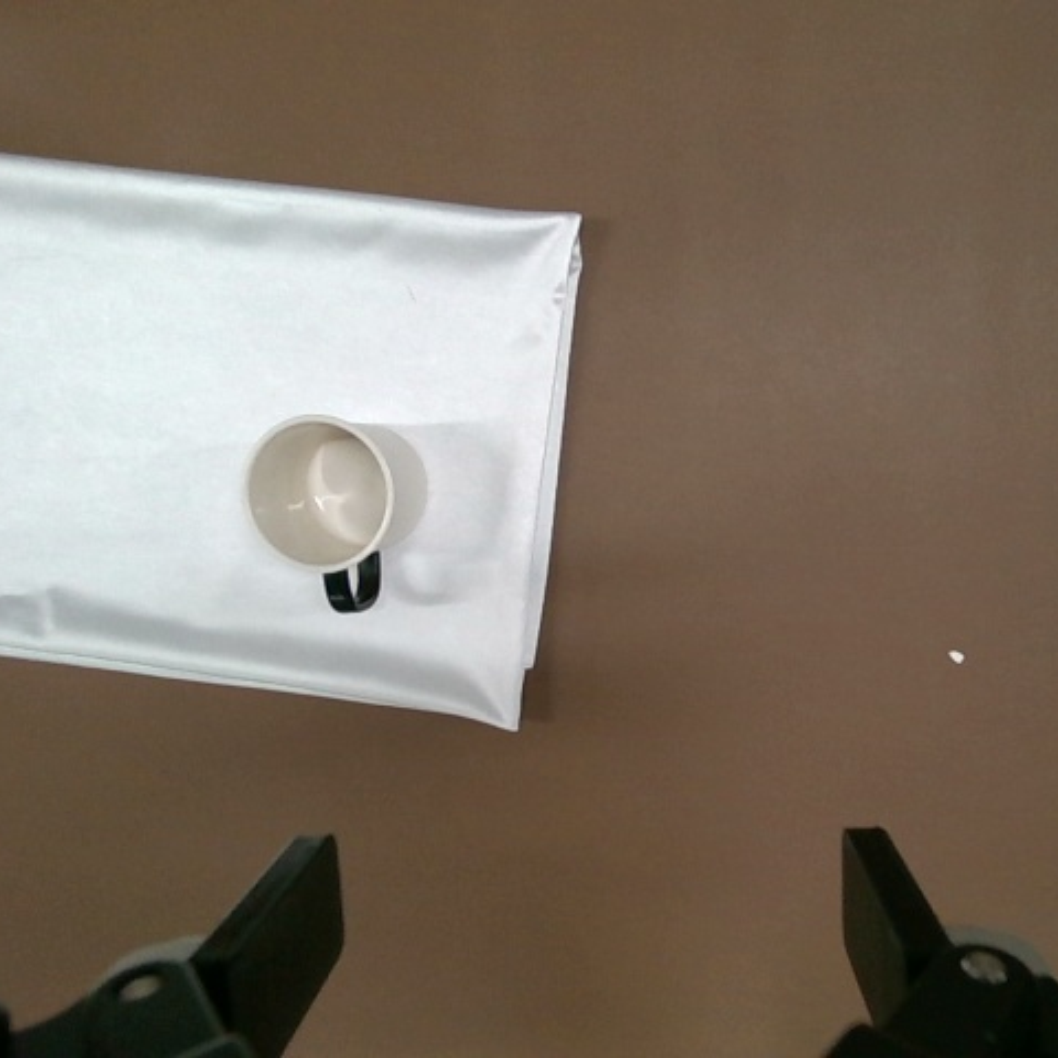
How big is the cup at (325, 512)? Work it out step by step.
Physical span ~ 10.4 cm
Edges: (284, 554), (401, 437)
Span in pixels = sqrt((401 - 284)**2 + (554 - 437)**2) = 165 px
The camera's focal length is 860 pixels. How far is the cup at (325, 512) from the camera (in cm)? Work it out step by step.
Distance from the camera = focal length * physical span / span in pixels = 860 * 10.4 / 165 = 54.2 cm
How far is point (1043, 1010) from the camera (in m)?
0.099
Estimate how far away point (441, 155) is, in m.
0.568
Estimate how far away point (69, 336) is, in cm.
59.1
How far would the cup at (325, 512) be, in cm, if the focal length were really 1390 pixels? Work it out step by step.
Distance from the camera = focal length * physical span / span in pixels = 1390 * 10.4 / 165 = 87.6 cm
